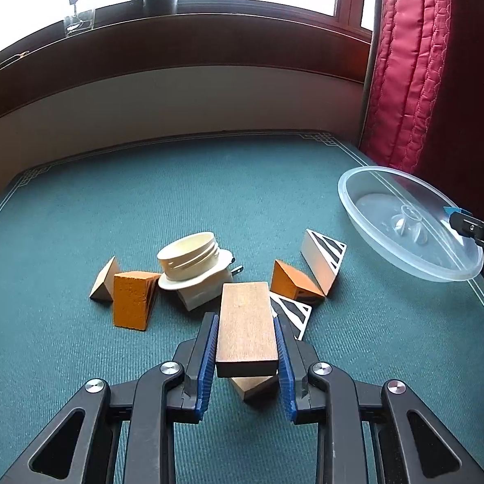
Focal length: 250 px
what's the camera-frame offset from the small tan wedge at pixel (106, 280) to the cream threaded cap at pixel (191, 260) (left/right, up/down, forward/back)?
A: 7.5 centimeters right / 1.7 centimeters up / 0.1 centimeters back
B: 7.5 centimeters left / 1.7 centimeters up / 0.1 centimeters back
A: 7.5 centimeters right / 1.7 centimeters up / 0.1 centimeters back
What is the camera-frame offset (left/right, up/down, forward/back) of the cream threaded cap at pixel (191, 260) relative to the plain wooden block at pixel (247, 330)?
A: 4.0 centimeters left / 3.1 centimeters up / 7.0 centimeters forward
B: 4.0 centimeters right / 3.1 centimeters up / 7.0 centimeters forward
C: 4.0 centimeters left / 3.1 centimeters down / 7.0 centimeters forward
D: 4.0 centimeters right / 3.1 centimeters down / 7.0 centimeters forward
A: 4.0 centimeters left / 3.1 centimeters up / 7.0 centimeters forward
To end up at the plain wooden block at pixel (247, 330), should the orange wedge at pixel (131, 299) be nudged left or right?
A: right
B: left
A: right
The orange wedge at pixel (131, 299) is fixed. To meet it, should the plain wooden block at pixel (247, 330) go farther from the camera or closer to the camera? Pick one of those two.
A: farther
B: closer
A: farther
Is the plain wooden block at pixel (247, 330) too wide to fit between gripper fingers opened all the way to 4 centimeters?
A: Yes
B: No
B: No
